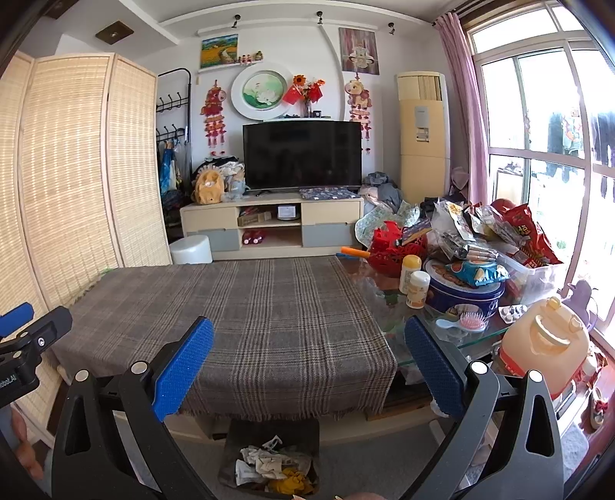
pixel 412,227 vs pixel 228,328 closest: pixel 228,328
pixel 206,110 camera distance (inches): 74.2
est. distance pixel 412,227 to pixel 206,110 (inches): 87.9
